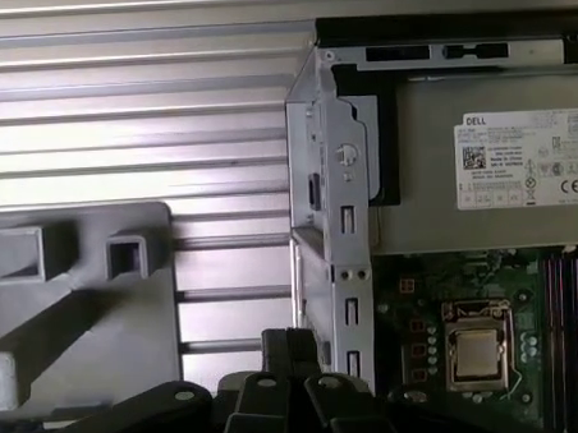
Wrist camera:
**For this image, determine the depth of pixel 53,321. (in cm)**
It's 30.0 cm away.

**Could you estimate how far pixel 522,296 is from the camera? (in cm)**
It's 38.5 cm away.

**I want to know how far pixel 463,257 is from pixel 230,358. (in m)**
0.188 m or so.

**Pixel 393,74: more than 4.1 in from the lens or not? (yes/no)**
Yes

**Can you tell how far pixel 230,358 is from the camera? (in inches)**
That's 15.1 in.

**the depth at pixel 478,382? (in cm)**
38.4 cm from the camera.

